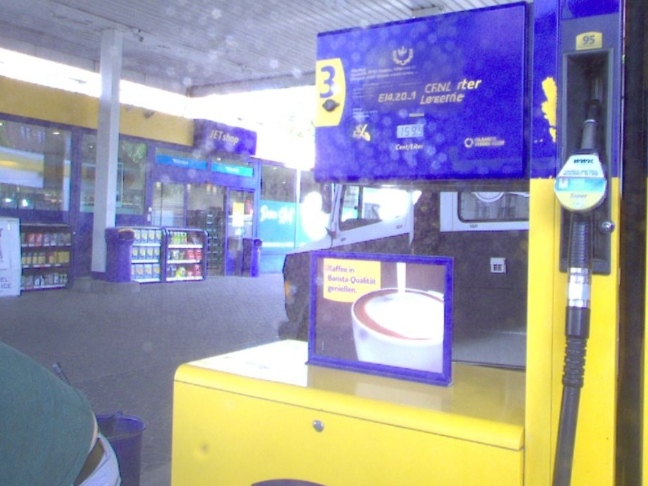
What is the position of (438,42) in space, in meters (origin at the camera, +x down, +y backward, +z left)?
(-0.38, -1.33, -0.22)

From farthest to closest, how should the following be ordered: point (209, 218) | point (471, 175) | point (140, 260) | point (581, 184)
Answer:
point (209, 218)
point (140, 260)
point (471, 175)
point (581, 184)

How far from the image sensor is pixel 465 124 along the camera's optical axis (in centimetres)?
126

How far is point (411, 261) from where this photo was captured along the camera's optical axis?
536 centimetres

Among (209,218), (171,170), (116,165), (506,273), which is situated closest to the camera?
(506,273)

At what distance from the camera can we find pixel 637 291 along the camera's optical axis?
4893 millimetres

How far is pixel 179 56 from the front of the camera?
1405cm

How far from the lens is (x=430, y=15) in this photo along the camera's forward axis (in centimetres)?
133

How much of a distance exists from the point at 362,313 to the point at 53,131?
9617 mm

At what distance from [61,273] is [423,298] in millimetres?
8084

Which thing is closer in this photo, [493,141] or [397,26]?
[493,141]

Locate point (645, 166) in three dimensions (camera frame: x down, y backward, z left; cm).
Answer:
(-14, -126, -59)

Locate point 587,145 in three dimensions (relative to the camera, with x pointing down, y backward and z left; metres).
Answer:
(-0.18, -1.33, -0.51)

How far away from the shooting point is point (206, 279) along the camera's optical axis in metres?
15.2

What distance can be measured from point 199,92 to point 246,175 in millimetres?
2440

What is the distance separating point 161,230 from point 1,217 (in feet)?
12.7

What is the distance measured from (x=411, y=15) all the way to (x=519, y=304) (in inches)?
168

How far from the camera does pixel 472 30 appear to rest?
127 cm

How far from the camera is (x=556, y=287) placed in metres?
5.13

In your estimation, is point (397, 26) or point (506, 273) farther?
point (506, 273)

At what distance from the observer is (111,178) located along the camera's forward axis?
1229cm

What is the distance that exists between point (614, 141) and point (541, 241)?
11.0 inches

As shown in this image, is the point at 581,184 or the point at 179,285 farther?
the point at 179,285
